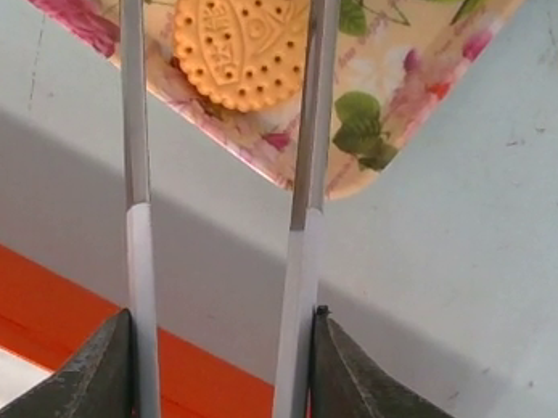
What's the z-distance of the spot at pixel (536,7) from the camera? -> By my estimate, the spot at pixel (536,7) is 236 mm from the camera.
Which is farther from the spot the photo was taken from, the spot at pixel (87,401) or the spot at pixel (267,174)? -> In this photo, of the spot at pixel (87,401) and the spot at pixel (267,174), the more distant one is the spot at pixel (267,174).
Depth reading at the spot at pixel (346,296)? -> The distance from the camera to the spot at pixel (346,296) is 252 mm.
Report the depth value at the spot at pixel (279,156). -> Along the camera's viewing axis, the spot at pixel (279,156) is 232 mm out.
